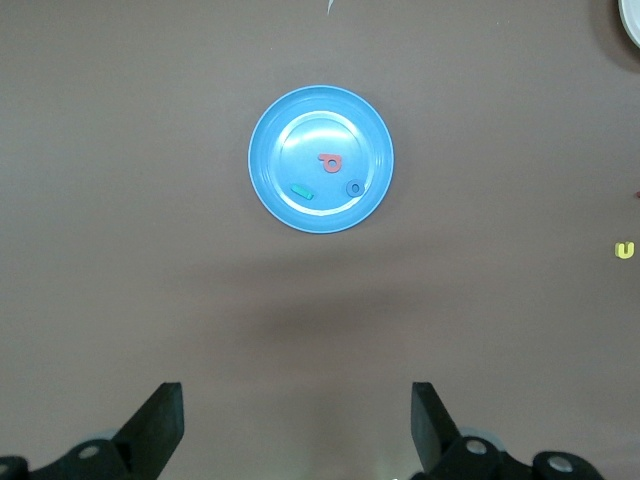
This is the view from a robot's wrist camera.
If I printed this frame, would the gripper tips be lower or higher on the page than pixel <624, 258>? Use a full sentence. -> The gripper tips are lower in the frame.
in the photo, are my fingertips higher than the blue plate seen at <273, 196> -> No.
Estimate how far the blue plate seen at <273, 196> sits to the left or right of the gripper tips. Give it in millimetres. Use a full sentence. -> Taken left-right from the claw, the blue plate seen at <273, 196> is located 60 millimeters left.
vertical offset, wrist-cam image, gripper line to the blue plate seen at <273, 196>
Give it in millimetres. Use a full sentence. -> The vertical component of the blue plate seen at <273, 196>'s offset from the gripper axis, in the wrist image, is 96 millimeters up.
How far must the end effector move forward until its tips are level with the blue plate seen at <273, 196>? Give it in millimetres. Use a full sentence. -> Counting only the direction the gripper points, the blue plate seen at <273, 196> is ahead of the jaw tips by 389 millimeters.
